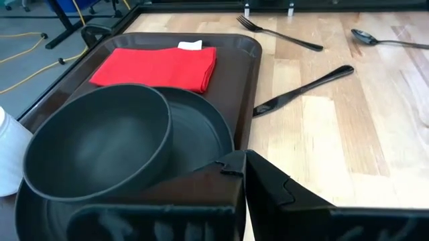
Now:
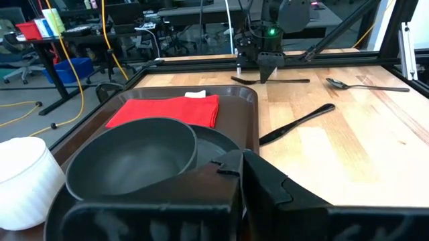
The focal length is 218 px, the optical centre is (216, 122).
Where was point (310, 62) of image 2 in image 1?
[335, 5]
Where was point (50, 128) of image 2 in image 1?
[58, 63]
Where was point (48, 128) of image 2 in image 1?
[56, 63]
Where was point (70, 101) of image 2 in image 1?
[75, 34]
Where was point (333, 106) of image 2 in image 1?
[352, 68]
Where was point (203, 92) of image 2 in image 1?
[199, 42]
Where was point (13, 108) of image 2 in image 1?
[19, 39]
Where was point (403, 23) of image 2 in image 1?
out of view
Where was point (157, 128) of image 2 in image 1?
[133, 97]
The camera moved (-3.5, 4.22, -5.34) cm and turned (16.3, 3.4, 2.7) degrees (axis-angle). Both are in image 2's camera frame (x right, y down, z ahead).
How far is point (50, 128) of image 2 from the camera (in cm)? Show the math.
Match in image 1: (58, 63)
Lens distortion: small
Without the rotation = (58, 63) rotated by (-16.3, -3.4, -2.7) degrees = (42, 133)
Disparity in x = 42 − 50 = -8 px, too small to triangulate
Depth by eye ≈ 207.8 cm
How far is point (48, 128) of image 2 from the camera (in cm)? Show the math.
Match in image 1: (56, 63)
Lens distortion: small
Without the rotation = (56, 63) rotated by (-16.3, -3.4, -2.7) degrees = (39, 133)
Disparity in x = 39 − 48 = -9 px, too small to triangulate
Depth by eye ≈ 208.4 cm
